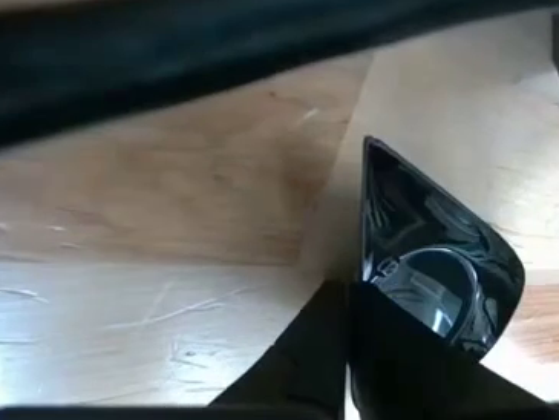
Prompt: Estimate the distance from the camera to pixel column 389, row 192.
Response: roughly 9.7 cm

Prompt: what's the real distance pixel column 389, row 192 to pixel column 193, row 65
Response: roughly 4.5 cm

Prompt: How far away from the viewer does pixel column 441, row 105 sit?
Response: roughly 9.5 cm

Prompt: Compute the depth of pixel column 3, row 241 in camera coordinates.
Response: roughly 7.4 cm

Prompt: Give the 3D distance separating pixel column 441, row 105 and pixel column 353, row 241.
Response: roughly 3.3 cm

